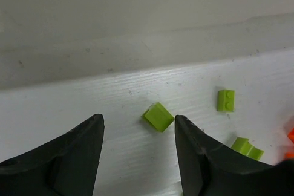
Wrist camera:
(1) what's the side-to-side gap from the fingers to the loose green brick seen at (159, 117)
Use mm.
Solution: right 10
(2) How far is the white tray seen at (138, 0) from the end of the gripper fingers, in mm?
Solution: 72
